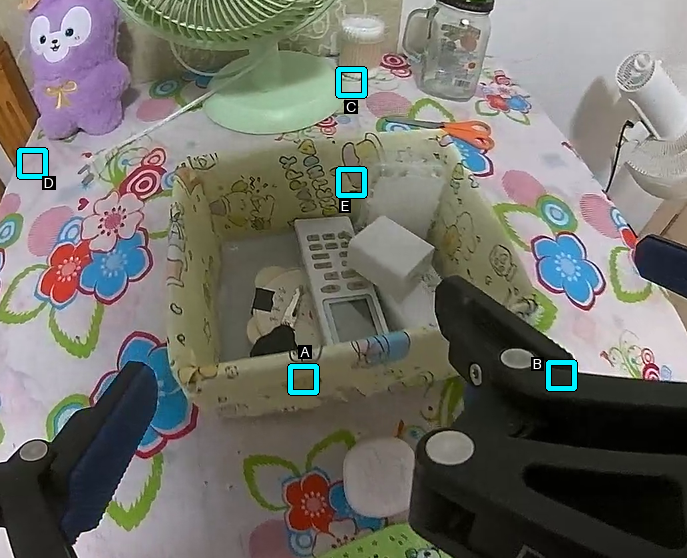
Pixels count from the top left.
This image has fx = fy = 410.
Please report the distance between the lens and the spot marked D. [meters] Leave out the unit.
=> 0.390
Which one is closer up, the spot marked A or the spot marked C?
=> spot marked A
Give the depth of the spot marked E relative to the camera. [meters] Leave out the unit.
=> 0.299
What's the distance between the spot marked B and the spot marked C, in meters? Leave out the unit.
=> 0.500
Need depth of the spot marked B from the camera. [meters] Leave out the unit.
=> 0.067
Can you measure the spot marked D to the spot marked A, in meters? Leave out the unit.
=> 0.460
